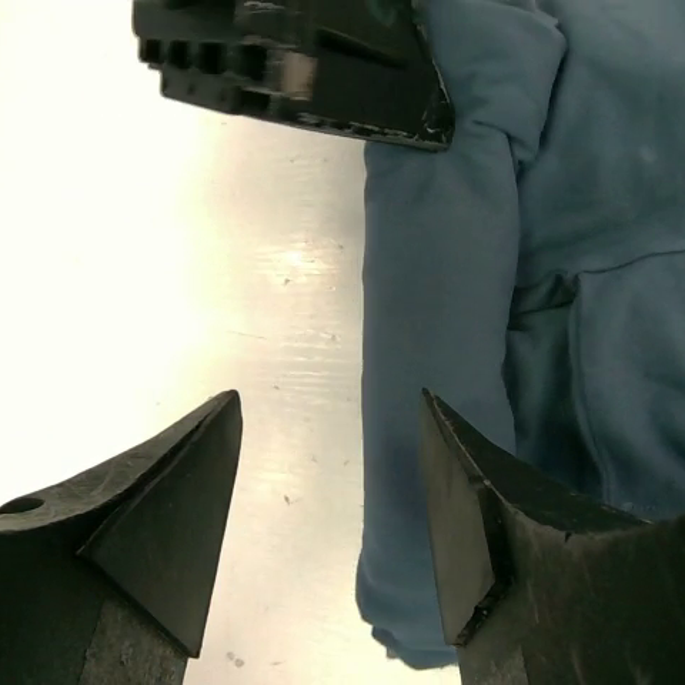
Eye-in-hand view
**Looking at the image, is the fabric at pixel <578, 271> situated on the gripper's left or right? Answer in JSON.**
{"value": "right"}

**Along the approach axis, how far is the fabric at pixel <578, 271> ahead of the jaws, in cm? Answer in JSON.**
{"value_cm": 6.5}

